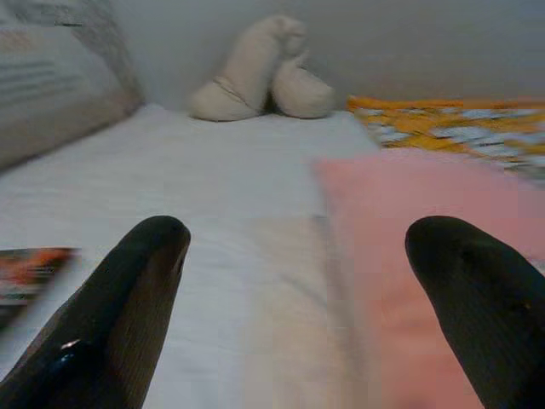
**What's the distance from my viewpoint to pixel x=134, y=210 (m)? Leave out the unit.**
0.541

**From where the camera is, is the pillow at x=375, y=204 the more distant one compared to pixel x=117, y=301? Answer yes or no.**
yes

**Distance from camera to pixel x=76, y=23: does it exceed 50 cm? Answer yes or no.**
yes

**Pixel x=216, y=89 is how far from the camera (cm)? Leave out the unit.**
109.1

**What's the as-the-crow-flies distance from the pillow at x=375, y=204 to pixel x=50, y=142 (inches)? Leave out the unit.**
33.1

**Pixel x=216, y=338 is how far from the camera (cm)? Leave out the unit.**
31.0

